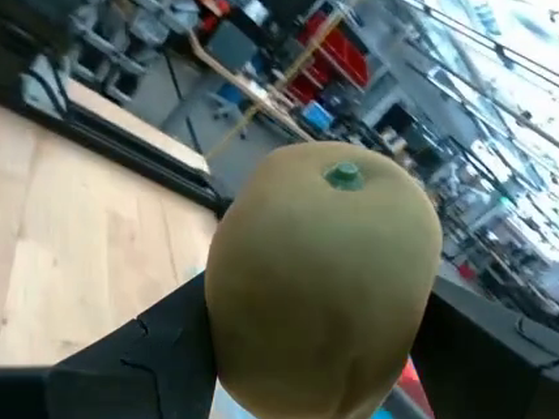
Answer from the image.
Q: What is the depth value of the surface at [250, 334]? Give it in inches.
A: ~3.1 inches
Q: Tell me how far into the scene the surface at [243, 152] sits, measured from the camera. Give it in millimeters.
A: ~4040 millimeters
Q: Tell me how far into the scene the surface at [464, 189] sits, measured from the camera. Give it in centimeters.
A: ~496.2 centimeters
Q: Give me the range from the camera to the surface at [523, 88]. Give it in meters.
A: ~4.272 meters
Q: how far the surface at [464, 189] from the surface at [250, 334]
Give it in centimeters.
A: ~534.5 centimeters
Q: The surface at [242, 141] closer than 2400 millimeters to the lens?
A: Nope
